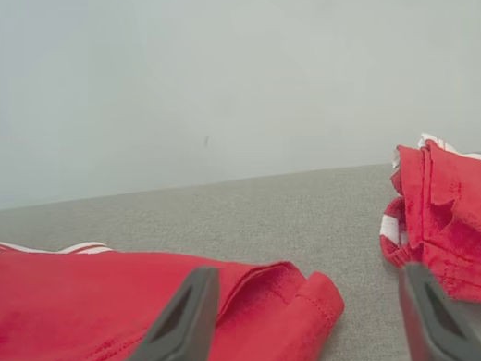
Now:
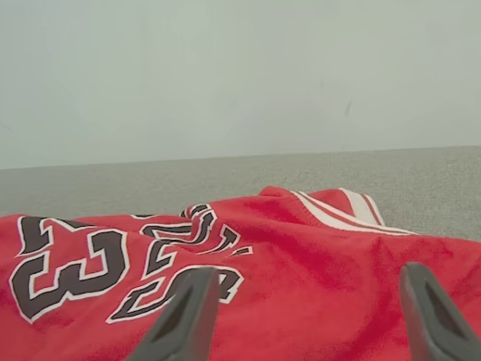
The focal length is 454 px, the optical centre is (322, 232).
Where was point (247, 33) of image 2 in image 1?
[96, 74]
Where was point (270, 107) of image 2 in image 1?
[130, 145]
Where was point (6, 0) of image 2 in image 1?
out of view
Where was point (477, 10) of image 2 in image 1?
[314, 44]
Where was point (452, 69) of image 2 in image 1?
[300, 99]
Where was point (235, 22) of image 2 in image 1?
[82, 64]
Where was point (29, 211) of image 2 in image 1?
out of view
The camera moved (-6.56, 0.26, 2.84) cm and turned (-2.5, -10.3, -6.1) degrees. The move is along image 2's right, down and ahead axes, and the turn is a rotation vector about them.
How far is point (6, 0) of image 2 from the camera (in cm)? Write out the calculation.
Match in image 1: out of view, so can't triangulate
Depth ≈ 63.0 cm
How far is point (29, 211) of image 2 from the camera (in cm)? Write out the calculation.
Match in image 1: out of view, so can't triangulate
Depth ≈ 40.6 cm
